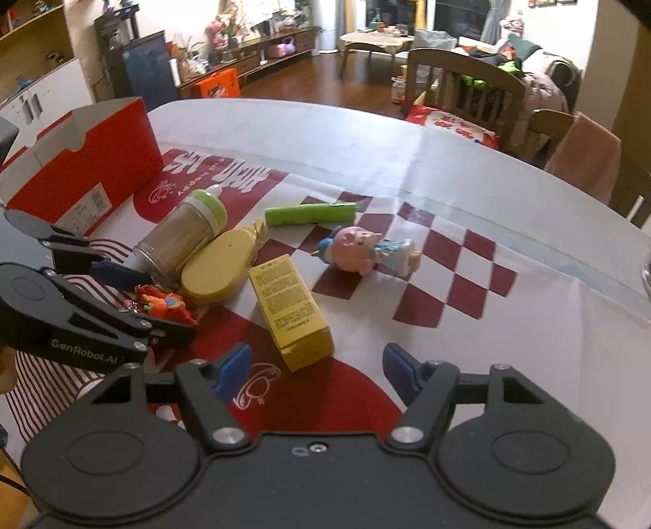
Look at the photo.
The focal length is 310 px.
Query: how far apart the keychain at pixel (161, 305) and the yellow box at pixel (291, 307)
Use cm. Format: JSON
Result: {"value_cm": 9.5}
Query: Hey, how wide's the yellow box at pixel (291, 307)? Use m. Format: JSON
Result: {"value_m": 0.031}
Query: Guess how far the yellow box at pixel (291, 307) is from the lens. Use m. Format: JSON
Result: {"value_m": 0.173}
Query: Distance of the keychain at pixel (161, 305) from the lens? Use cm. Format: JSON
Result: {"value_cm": 19.0}
